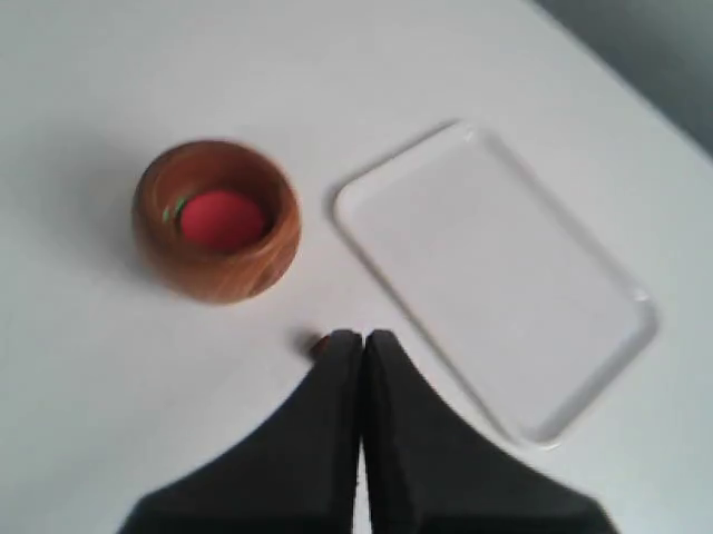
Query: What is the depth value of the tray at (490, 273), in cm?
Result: 49.0 centimeters
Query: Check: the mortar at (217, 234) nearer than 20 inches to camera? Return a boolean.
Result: True
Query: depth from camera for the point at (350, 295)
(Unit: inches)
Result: 17.5 inches
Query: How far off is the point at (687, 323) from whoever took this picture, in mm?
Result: 523 millimeters
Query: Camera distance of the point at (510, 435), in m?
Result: 0.430 meters
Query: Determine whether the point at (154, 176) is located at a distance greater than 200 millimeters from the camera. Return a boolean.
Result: True
